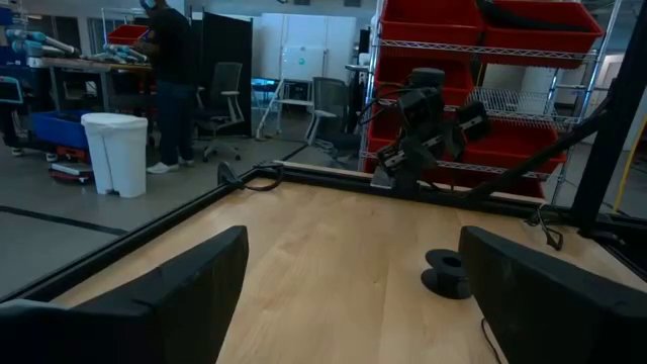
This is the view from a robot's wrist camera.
Let me know the depth of the spot at pixel x=314, y=55. Give it in m. A rough figure will do. Digits only. Answer: 4.8
Let me know the depth of the spot at pixel x=243, y=109. Give it in m. A rough figure will do. Digits only. Answer: 4.1
Let me know the depth of the spot at pixel x=488, y=265. Give it in m. A rough figure will do. Digits only. Answer: 0.1
Let me know the depth of the spot at pixel x=137, y=160. Give it in m. A rough figure will do. Digits only. Answer: 2.5
